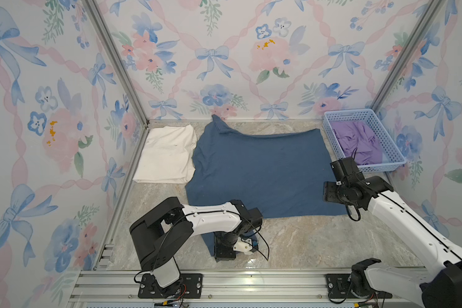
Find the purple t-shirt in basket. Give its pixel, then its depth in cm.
(354, 137), 113.1 cm
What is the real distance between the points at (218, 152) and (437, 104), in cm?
87.6
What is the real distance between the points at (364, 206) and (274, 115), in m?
0.76
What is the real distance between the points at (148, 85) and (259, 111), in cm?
56.1
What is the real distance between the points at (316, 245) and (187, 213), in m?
0.57
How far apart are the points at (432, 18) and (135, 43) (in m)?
1.12
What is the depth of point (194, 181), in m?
1.00
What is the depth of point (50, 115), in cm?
64.0
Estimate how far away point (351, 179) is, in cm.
63.3
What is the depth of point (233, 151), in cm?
111.9
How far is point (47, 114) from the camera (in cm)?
62.9
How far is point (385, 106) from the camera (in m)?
1.12
